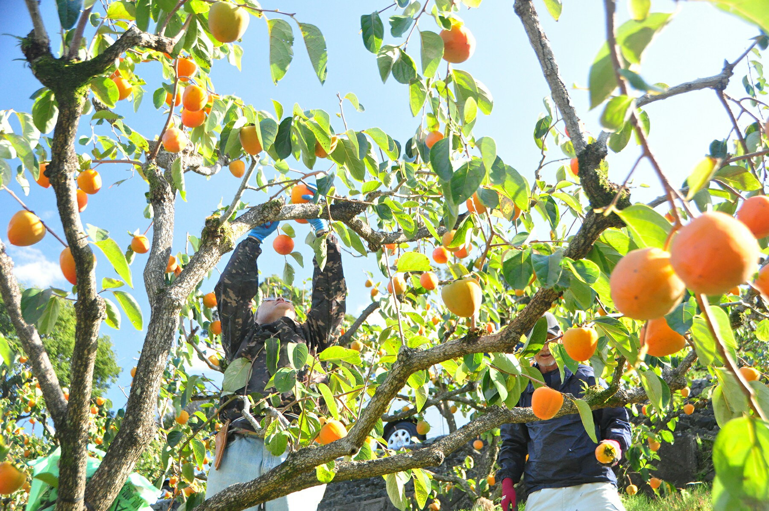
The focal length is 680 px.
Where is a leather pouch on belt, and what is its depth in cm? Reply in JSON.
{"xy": [221, 444], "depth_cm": 215.7}
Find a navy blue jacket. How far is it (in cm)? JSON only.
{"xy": [561, 441], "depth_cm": 258.6}
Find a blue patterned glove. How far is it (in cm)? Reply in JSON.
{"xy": [315, 221], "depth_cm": 292.6}
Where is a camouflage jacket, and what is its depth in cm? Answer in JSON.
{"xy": [283, 328], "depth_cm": 253.5}
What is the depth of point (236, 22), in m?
1.564
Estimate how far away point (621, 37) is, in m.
1.042
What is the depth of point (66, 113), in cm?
153.6
